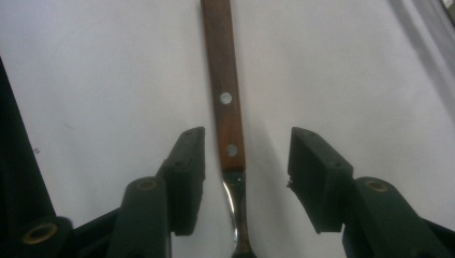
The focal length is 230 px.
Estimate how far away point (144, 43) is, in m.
0.133
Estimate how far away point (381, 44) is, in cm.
13.5
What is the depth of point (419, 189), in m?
0.126
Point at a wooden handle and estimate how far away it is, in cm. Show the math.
Location: (221, 74)
Edges: (212, 87), (237, 84)
Span in pixels = √((237 − 212)² + (87 − 84)²) = 25 px
Real span ≈ 1.4 cm
Distance from the camera = focal length × real span / span in pixels = 230 × 1.4 / 25 = 12.9 cm
